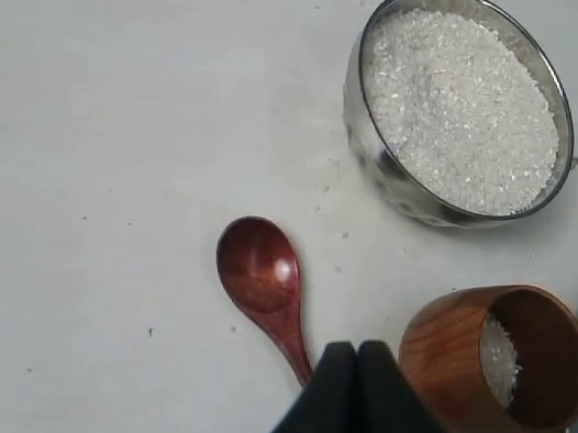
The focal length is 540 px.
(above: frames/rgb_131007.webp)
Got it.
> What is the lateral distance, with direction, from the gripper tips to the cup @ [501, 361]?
right: 81 millimetres
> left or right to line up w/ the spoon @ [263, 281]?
left
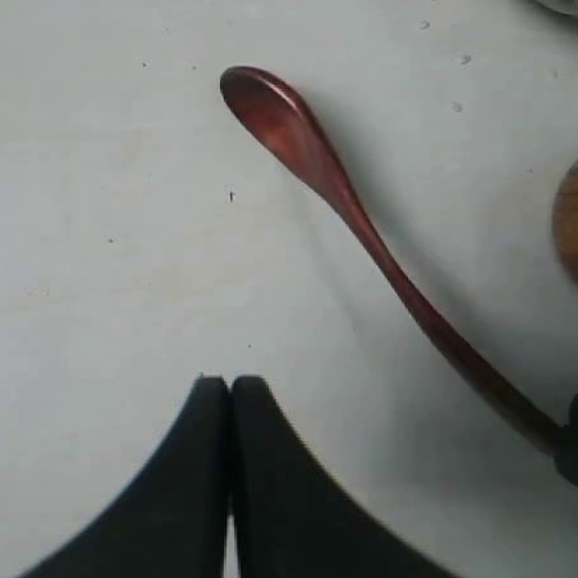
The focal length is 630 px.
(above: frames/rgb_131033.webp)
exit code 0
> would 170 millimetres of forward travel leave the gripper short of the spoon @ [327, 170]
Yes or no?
no
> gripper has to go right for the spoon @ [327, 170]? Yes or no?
yes
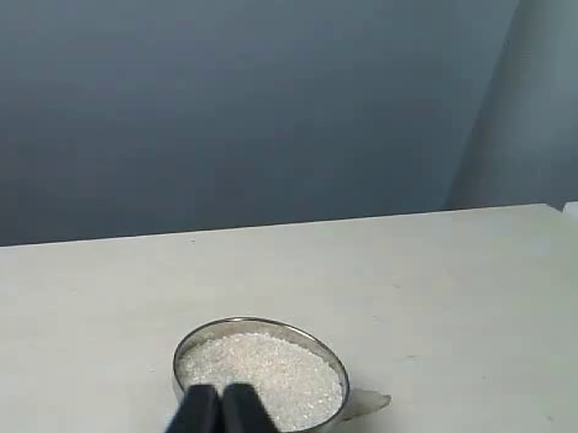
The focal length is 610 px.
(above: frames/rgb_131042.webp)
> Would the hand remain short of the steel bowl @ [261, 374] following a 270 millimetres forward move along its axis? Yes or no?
yes
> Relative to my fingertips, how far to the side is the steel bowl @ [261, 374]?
right: 38 millimetres
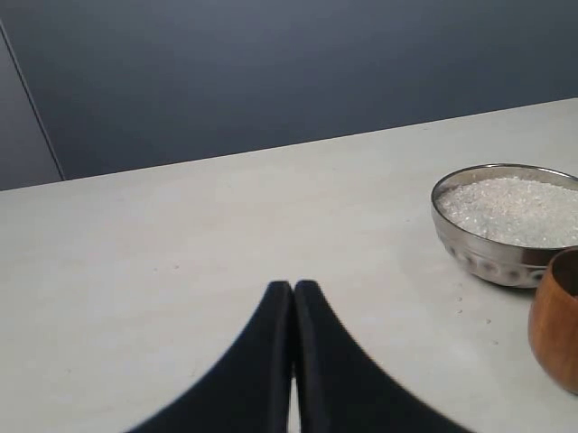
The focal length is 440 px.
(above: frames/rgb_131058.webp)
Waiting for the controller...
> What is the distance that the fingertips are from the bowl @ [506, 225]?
~305 millimetres
